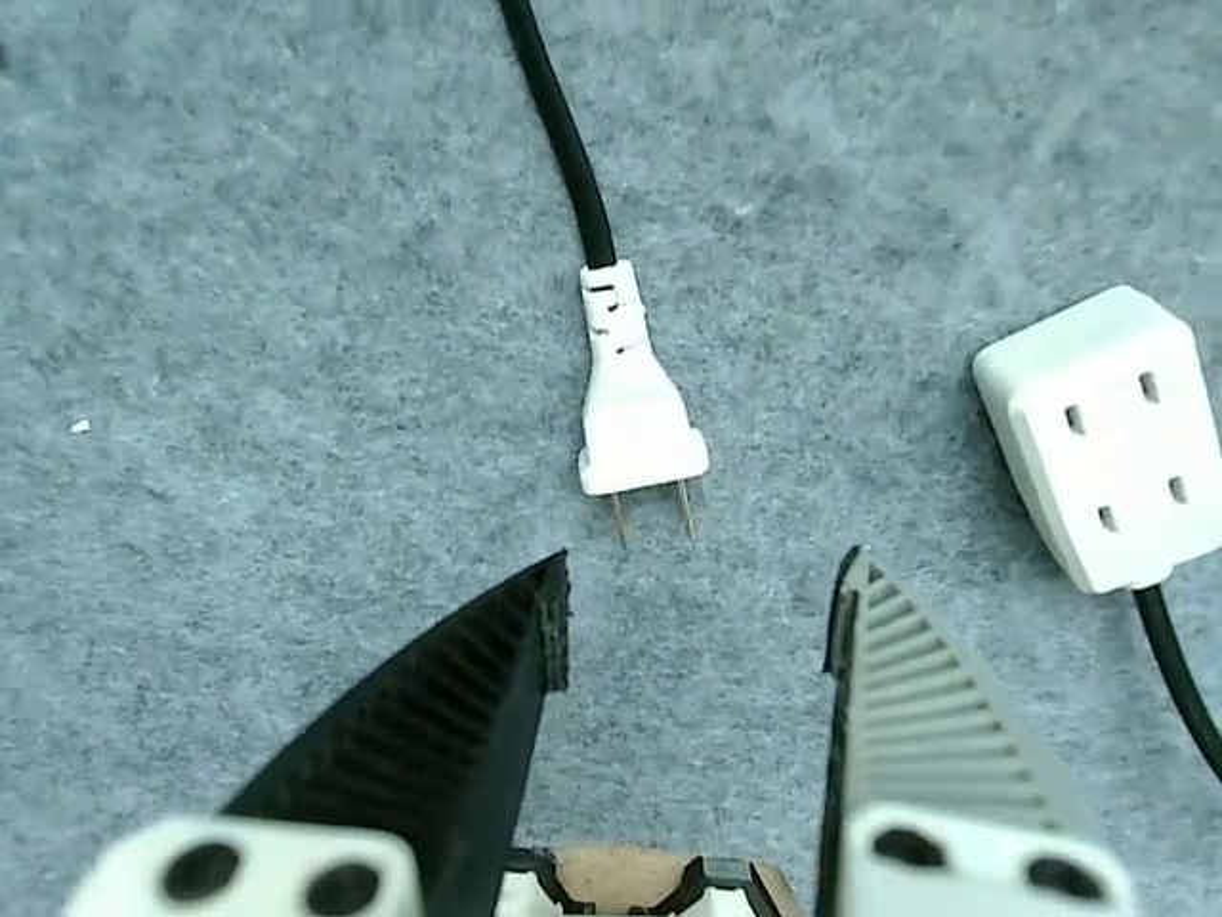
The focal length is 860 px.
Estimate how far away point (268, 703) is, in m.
0.197
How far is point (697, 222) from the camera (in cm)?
14.7
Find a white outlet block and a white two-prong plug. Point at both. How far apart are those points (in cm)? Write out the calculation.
White outlet block: at (1112, 438), depth ≈ 14.1 cm
White two-prong plug: at (640, 404), depth ≈ 15.3 cm
Offset across the image ≈ 7.7 cm
Depth offset = 15.3 − 14.1 = 1.2 cm
Total distance = √(offset across the image² + depth offset²) = √(7.7² + 1.2²) = 7.8 cm
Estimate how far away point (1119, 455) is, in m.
0.142
